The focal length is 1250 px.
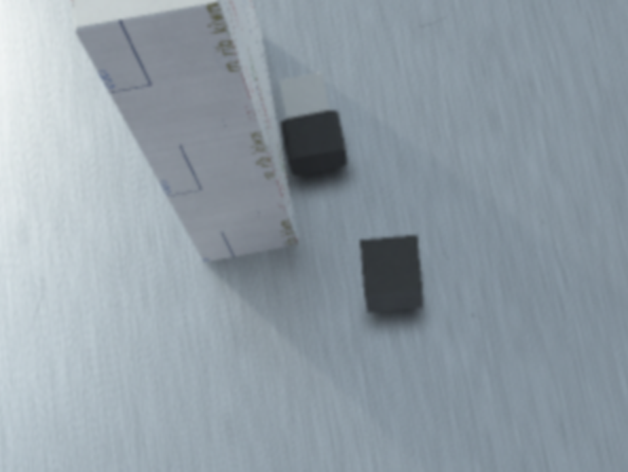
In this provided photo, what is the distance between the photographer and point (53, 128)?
0.522 metres

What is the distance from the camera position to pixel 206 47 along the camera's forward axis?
1.133ft

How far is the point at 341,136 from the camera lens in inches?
19.30

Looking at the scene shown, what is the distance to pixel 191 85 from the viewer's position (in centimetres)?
36.3

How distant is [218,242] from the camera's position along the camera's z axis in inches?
18.79

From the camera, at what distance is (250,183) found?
0.432 metres

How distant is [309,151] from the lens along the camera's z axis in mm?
488
